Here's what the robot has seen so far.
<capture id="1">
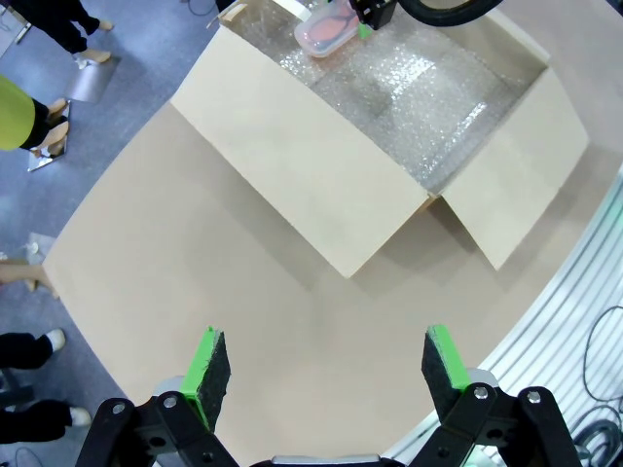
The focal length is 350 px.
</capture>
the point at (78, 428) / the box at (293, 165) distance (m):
1.886
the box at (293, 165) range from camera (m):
0.384
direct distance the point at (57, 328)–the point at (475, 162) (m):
1.945
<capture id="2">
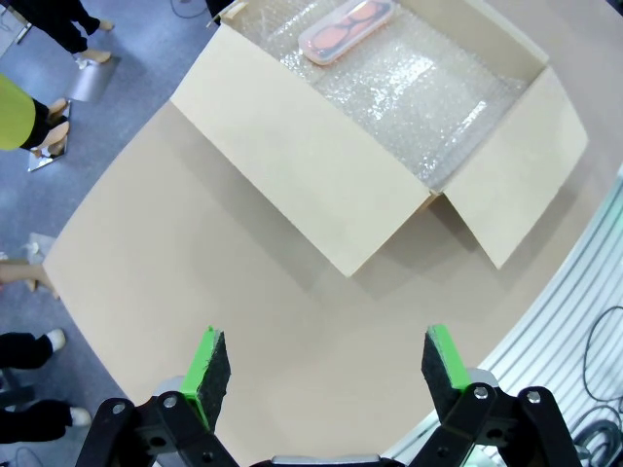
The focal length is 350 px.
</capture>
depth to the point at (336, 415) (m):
0.426
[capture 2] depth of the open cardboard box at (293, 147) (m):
0.382
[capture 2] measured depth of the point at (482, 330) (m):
0.417
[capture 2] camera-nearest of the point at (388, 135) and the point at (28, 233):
point at (388, 135)
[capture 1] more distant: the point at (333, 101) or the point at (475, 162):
point at (333, 101)
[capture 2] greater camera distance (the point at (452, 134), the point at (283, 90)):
point at (452, 134)
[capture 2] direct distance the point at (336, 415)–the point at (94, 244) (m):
0.441
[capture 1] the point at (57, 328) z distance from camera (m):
1.462
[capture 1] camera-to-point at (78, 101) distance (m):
1.578
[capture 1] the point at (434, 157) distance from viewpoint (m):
0.438
